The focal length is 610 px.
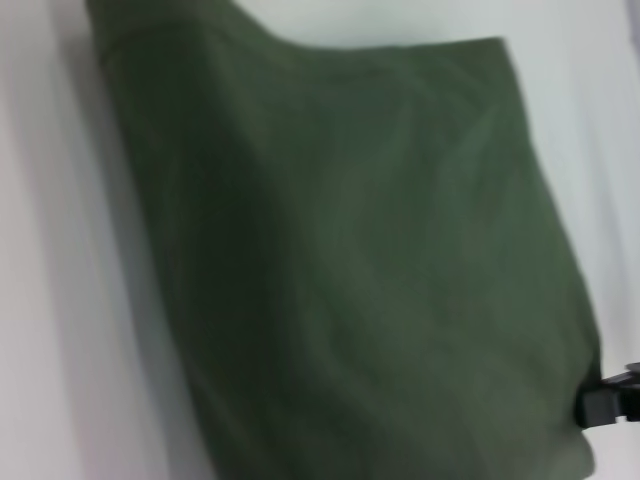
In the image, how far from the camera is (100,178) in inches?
6.80

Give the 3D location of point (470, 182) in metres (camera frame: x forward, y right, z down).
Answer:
(0.247, 0.063, -0.025)

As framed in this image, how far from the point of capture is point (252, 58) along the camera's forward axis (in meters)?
0.181

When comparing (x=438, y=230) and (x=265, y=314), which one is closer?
(x=265, y=314)

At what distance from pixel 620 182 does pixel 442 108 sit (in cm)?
43.6

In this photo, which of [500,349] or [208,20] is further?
[500,349]

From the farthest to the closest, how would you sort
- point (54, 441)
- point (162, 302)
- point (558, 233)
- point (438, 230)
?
1. point (558, 233)
2. point (438, 230)
3. point (162, 302)
4. point (54, 441)

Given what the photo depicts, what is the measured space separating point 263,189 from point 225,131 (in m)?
0.019

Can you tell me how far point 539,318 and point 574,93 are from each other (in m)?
0.332

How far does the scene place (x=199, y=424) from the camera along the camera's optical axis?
181mm

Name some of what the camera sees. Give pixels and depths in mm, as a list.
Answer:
- shirt (350, 260): 184 mm

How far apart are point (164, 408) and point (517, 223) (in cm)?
17.6

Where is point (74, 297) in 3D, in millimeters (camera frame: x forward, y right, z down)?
(161, -63, 14)

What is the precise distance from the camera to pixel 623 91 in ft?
2.256

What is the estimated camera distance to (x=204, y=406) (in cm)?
17.8

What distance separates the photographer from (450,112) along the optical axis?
0.247 metres

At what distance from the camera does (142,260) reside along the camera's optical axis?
17.7 centimetres

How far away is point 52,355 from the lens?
0.154 meters
